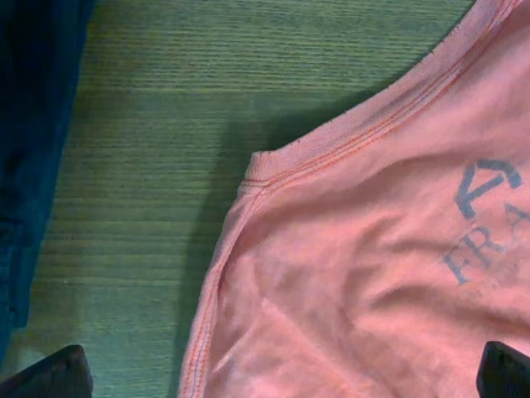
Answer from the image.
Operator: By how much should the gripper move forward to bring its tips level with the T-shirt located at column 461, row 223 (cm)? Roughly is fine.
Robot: 14
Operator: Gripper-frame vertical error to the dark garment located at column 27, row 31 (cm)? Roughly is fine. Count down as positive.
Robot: -7
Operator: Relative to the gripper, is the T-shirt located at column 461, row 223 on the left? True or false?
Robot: false
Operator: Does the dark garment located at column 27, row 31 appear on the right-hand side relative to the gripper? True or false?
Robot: false
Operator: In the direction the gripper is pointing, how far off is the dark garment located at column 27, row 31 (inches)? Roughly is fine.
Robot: 5
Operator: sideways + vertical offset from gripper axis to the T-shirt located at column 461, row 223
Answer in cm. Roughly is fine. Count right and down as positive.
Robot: (10, 3)
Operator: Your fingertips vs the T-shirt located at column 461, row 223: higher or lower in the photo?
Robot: lower
